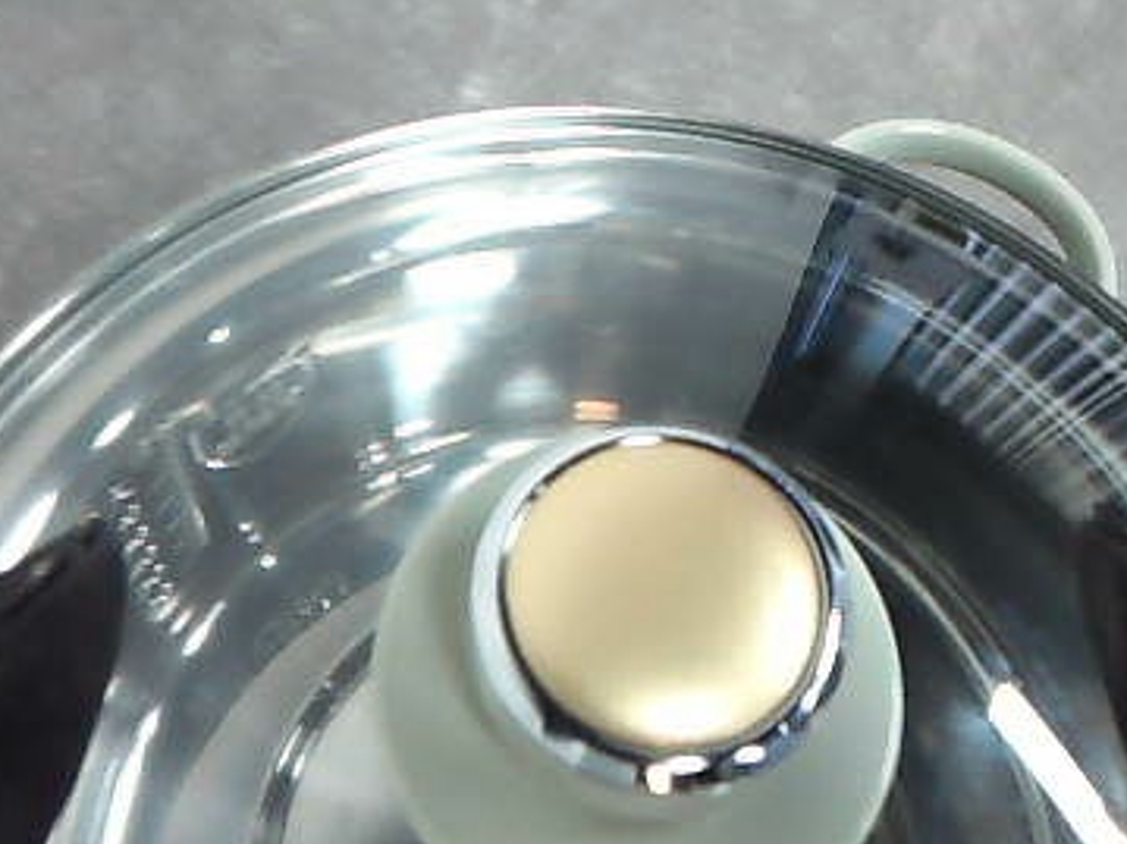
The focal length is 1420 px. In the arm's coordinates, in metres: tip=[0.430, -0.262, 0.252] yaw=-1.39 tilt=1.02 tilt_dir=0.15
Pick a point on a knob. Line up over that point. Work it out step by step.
Knob: at (654, 641)
Spot straight below the gripper: (588, 710)
Error right in the picture ≈ 0.008 m
Error up in the picture ≈ 0.009 m
Picture right, in the arm's axes = (cos(yaw), sin(yaw)) = (cos(-1.39), sin(-1.39)) = (0.180, -0.984)
Picture up, in the arm's axes = (-sin(yaw), cos(yaw)) = (0.984, 0.180)
Move = error right × picture right + error up × picture up = 0.008 × (0.180, -0.984) + 0.009 × (0.984, 0.180) = (0.010, -0.006) m
New position = tip + move = (0.430, -0.262) + (0.010, -0.006) = (0.440, -0.268) m
Distance to move = √(0.010² + (-0.006)²) = 0.012 m
Lined up already (within 0.02 m)? 0.012 < 0.02, so yes
